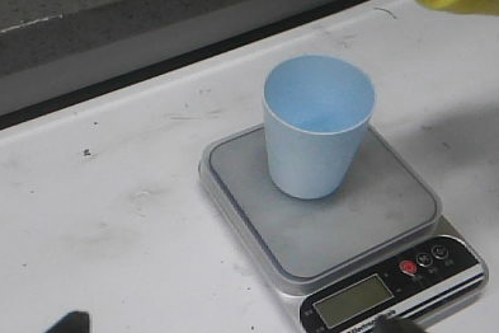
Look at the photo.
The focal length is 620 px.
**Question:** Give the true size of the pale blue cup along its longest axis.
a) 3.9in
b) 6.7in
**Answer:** a) 3.9in

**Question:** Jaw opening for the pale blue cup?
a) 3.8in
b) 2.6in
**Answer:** b) 2.6in

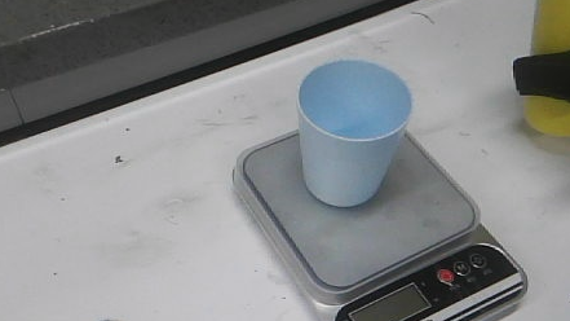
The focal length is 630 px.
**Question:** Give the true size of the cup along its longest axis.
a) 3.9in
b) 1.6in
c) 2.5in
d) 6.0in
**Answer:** a) 3.9in

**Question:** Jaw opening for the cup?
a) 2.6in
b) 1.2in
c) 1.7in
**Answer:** a) 2.6in

